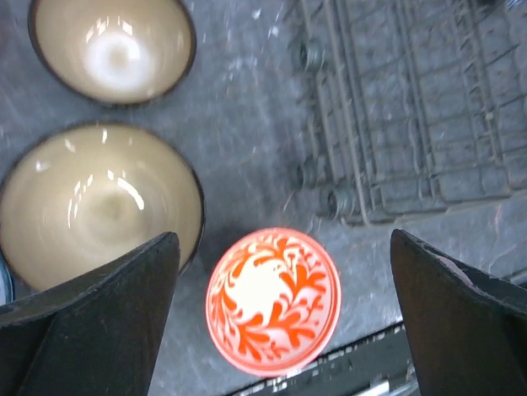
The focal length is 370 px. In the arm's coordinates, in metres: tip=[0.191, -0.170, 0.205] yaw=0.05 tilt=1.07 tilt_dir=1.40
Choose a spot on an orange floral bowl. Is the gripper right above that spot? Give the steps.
Orange floral bowl: at (273, 296)
Spot straight below the gripper: (205, 244)
Error right in the picture ≈ 0.060 m
Error up in the picture ≈ -0.048 m
Picture right, in the arm's axes = (cos(yaw), sin(yaw)) = (cos(0.05), sin(0.05)) = (0.999, 0.050)
Picture up, in the arm's axes = (-sin(yaw), cos(yaw)) = (-0.050, 0.999)
Move = error right × picture right + error up × picture up = 0.060 × (0.999, 0.050) + (-0.048) × (-0.050, 0.999) = (0.062, -0.045) m
Goal = tip + move = (0.191, -0.170) + (0.062, -0.045) = (0.253, -0.215) m
Length of the move = √(0.062² + (-0.045)²) = 0.077 m
Lined up (within 0.02 m)? 0.077 ≥ 0.02, so no
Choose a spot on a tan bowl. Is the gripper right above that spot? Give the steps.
Tan bowl: at (99, 191)
Spot straight below the gripper: (205, 244)
Error right in the picture ≈ -0.087 m
Error up in the picture ≈ 0.042 m
Picture right, in the arm's axes = (cos(yaw), sin(yaw)) = (cos(0.05), sin(0.05)) = (0.999, 0.050)
Picture up, in the arm's axes = (-sin(yaw), cos(yaw)) = (-0.050, 0.999)
Move = error right × picture right + error up × picture up = -0.087 × (0.999, 0.050) + 0.042 × (-0.050, 0.999) = (-0.089, 0.038) m
Goal = tip + move = (0.191, -0.170) + (-0.089, 0.038) = (0.102, -0.132) m
Length of the move = √((-0.089)² + 0.038²) = 0.097 m
Lined up (within 0.02 m)? 0.097 ≥ 0.02, so no
